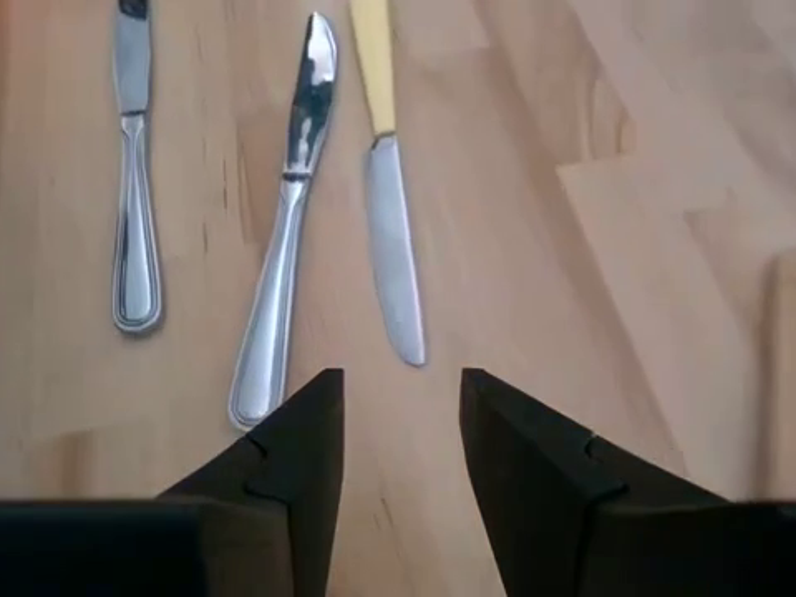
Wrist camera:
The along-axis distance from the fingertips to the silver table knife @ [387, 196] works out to 14.1 centimeters.
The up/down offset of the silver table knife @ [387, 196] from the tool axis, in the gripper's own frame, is 1.9 centimeters up.
